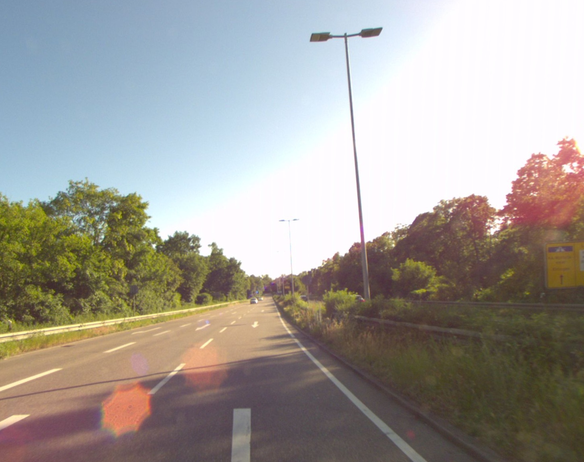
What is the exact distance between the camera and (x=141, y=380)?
7188 millimetres

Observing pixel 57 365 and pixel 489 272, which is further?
pixel 489 272

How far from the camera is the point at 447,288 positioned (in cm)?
3832

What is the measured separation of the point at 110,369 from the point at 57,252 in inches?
828

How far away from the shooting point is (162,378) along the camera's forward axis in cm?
732

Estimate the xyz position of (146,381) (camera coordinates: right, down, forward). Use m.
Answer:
(-3.14, 3.19, 7.04)

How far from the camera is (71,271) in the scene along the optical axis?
22447mm

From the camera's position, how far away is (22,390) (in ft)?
20.9

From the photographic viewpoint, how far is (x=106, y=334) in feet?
60.7

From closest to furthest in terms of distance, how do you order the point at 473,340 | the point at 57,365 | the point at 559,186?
the point at 473,340 → the point at 57,365 → the point at 559,186

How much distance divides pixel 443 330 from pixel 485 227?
3035 inches

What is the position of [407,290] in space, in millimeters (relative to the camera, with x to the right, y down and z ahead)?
(14032, 7658, 47522)

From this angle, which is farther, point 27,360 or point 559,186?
point 559,186

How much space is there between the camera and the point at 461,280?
1469 inches

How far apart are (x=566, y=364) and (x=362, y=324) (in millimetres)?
7968

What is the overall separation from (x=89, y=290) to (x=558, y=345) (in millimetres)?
28933

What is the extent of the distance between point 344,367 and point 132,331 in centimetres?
1856

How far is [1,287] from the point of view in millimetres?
21831

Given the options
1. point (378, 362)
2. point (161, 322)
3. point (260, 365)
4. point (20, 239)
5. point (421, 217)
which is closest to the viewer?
point (378, 362)

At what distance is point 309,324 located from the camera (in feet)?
50.3

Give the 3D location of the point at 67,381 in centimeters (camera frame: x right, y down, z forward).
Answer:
(-511, 334, 718)

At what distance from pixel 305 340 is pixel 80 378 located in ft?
26.8

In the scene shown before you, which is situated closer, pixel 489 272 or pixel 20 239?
pixel 20 239
